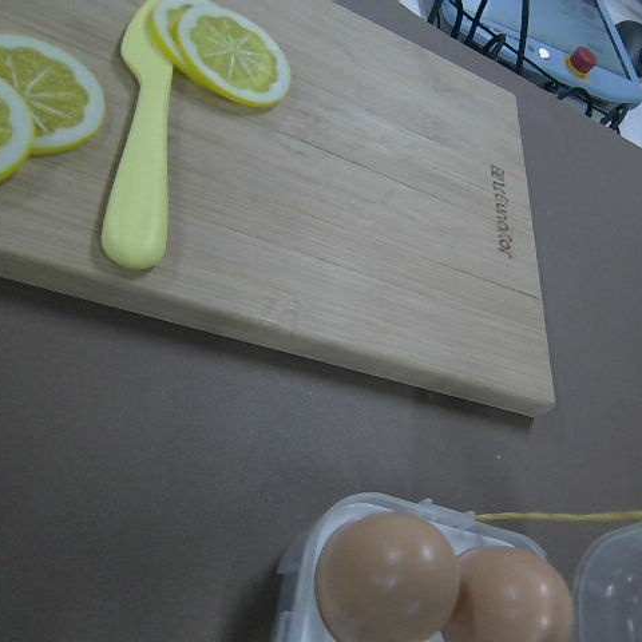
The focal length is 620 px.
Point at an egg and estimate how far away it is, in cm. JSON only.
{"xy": [387, 575], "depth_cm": 18.4}
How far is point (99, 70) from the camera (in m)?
0.26
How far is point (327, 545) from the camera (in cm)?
19.9
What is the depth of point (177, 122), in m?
0.27
